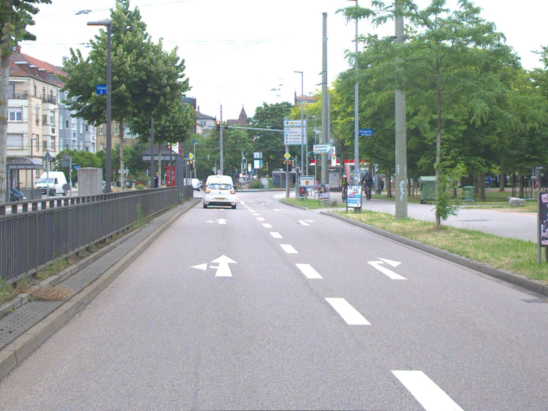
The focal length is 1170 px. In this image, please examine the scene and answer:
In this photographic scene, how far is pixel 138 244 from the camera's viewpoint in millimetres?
22657

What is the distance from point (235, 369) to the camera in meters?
9.22

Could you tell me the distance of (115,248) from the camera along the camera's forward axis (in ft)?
68.1

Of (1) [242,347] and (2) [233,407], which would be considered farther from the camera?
(1) [242,347]

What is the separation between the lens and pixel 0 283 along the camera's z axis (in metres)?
11.3

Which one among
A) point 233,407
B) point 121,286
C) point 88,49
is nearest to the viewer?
point 233,407

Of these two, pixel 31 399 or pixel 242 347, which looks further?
pixel 242 347

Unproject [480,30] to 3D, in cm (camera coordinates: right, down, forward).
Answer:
(507, -426, 2880)

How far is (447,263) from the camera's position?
21.2m

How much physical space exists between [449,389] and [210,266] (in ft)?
36.6

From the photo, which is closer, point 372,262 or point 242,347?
point 242,347

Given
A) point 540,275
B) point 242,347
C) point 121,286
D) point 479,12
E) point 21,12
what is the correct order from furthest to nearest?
1. point 479,12
2. point 540,275
3. point 121,286
4. point 21,12
5. point 242,347

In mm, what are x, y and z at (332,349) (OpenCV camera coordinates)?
(517, 1269, 10396)

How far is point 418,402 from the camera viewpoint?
25.9 feet

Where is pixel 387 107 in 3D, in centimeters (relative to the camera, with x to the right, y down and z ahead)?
(653, -564, 6762)

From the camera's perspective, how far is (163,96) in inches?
1320

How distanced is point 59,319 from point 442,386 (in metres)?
4.05

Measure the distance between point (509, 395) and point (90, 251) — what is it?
448 inches

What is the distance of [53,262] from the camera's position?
1480 centimetres

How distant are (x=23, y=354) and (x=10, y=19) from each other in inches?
232

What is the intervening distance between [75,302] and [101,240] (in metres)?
7.53

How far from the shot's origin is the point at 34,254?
13.4 m

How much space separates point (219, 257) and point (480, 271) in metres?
4.88
